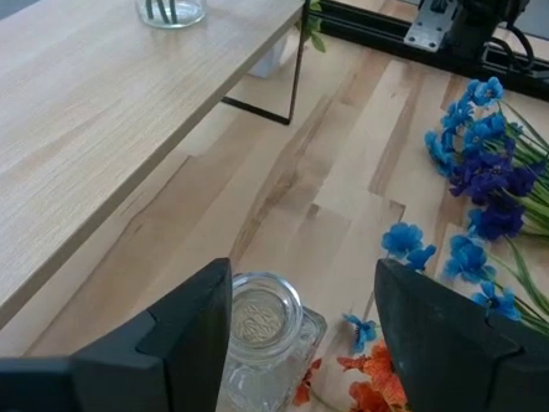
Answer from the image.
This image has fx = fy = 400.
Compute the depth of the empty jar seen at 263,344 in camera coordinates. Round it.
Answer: 19 cm.
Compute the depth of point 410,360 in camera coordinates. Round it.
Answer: 9 cm.
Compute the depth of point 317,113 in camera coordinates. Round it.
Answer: 50 cm.
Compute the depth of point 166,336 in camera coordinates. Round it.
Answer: 6 cm.
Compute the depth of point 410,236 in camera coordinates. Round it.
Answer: 36 cm.
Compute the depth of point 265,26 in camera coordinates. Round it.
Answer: 33 cm.
